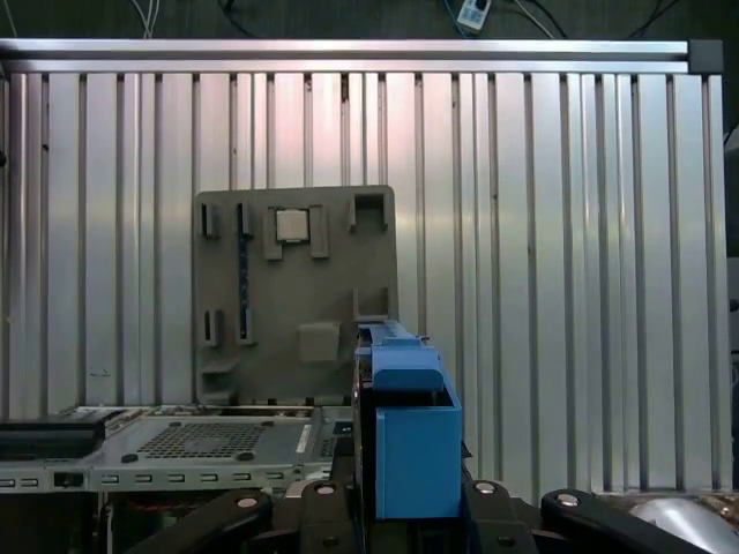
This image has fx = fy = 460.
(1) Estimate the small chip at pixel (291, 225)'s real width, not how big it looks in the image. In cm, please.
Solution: Something like 3.2 centimeters.
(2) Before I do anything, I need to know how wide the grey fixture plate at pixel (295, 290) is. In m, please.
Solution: It measures about 0.211 meters.
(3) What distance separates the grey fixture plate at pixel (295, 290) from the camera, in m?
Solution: Close to 0.477 meters.
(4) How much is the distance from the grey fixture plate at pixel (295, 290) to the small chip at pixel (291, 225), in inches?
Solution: About 2.6 inches.
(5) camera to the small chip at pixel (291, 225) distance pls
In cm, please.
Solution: About 47.1 centimeters from the camera.
